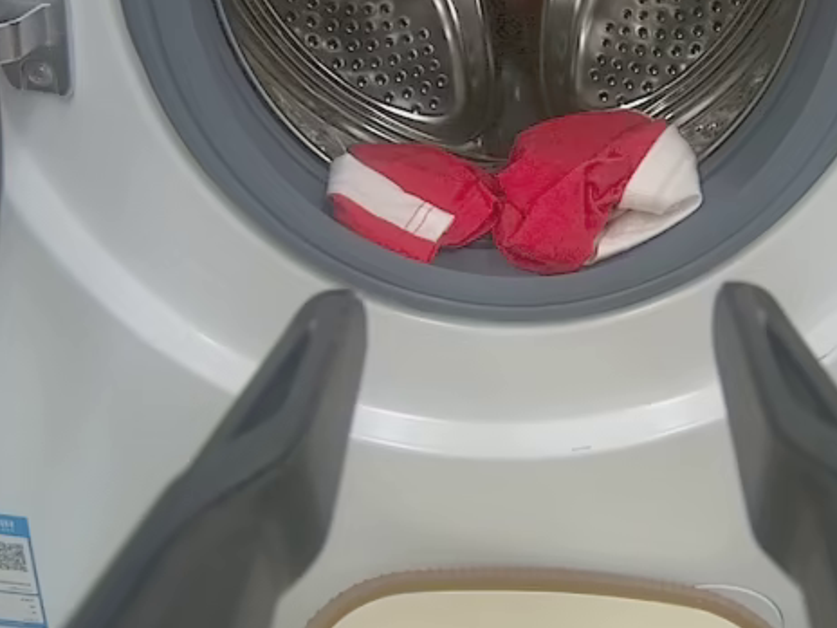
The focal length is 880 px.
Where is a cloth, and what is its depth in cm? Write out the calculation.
Location: (596, 181)
Edge pixels: (497, 220), (688, 145)
Size in pixels = sqrt((688 - 497)^2 + (220 - 145)^2) = 205 px
Real size: about 11.2 cm
Distance = focal length * real size / size in pixels = 880 * 11.2 / 205 = 48.1 cm
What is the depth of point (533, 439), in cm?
49.4
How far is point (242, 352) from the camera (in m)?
0.464
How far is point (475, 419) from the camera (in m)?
0.493
